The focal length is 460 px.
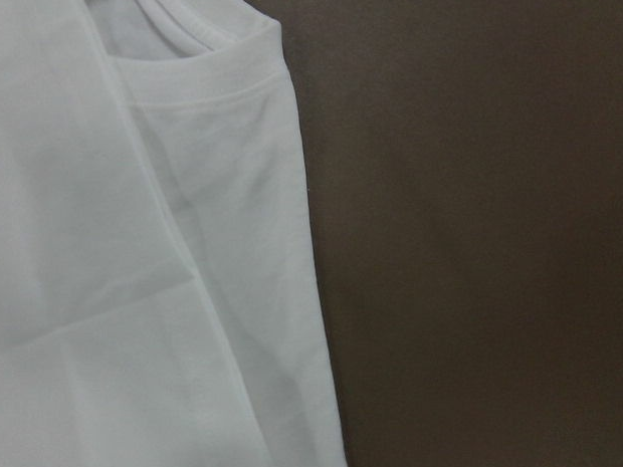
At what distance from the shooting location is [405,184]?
0.204 m

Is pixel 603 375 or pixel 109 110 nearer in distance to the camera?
pixel 603 375

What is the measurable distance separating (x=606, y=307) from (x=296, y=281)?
0.425ft

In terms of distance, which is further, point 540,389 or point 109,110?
point 109,110

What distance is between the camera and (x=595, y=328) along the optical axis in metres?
0.193

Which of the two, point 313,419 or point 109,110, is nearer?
point 313,419

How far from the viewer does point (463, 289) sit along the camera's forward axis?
0.197 metres

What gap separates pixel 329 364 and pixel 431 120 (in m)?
0.115

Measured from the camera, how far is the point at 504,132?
0.670ft

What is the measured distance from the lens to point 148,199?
0.679ft

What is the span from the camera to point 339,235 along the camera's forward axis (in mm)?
202

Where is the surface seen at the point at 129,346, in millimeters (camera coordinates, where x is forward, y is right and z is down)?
(200, -78, 49)

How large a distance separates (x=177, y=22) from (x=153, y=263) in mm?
113

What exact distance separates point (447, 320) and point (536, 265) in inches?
1.74

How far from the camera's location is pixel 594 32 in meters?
0.207

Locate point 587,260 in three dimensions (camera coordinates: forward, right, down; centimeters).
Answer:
(19.6, 11.6, 1.1)

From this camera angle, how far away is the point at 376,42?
212mm

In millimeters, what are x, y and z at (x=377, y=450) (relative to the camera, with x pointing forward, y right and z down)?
(191, 27, 89)

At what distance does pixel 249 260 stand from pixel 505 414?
12.4cm

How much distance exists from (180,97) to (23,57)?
77mm

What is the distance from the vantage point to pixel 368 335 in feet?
0.645
